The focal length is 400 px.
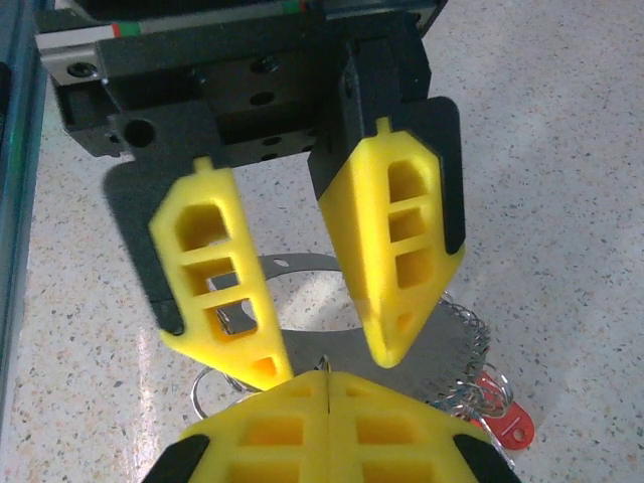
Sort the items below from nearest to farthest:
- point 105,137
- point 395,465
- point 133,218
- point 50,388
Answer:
point 395,465, point 133,218, point 105,137, point 50,388

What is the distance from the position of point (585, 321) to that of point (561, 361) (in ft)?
0.11

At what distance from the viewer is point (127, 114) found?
0.08m

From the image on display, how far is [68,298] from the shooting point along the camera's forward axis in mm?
269

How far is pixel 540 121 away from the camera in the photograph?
330 mm

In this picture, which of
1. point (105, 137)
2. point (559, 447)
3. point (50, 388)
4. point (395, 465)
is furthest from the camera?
point (50, 388)

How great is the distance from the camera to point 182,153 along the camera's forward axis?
85 millimetres

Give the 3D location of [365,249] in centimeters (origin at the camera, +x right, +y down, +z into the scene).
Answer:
(1.1, 0.1, 10.3)

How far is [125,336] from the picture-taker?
0.833 feet

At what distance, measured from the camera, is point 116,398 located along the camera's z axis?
0.23 meters

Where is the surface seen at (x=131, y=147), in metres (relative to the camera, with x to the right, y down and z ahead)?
(-0.041, -0.021, 0.083)

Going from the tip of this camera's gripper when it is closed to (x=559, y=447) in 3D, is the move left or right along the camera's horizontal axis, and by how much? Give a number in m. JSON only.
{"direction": "right", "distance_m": 0.126}

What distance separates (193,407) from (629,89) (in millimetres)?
432

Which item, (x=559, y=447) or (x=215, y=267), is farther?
(x=559, y=447)

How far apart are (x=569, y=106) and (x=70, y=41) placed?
375 mm

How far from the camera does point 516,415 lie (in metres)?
0.22

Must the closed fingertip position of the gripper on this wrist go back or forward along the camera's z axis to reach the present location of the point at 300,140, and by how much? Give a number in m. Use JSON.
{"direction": "forward", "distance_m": 0.041}

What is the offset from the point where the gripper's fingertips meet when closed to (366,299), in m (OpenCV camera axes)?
(0.011, -0.020, 0.017)

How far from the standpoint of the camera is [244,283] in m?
0.09

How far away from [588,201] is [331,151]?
255 millimetres

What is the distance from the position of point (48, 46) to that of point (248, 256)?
61 millimetres

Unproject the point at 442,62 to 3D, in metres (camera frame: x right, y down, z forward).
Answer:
(0.113, -0.174, 0.373)

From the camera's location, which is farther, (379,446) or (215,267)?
(215,267)

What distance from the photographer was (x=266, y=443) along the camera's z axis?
0.07 meters

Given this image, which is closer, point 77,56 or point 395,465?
point 395,465

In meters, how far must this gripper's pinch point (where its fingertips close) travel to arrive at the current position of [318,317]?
0.16
